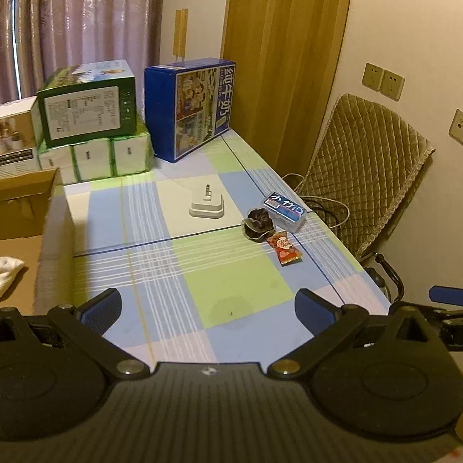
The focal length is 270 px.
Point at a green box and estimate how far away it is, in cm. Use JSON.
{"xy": [86, 102], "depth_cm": 44.1}
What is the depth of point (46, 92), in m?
0.39
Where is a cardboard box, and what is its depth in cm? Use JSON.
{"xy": [187, 95], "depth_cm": 55.6}
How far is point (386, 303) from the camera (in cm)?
37.4
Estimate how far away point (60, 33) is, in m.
0.96
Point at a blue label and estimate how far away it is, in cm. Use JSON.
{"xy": [276, 203], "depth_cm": 50.5}
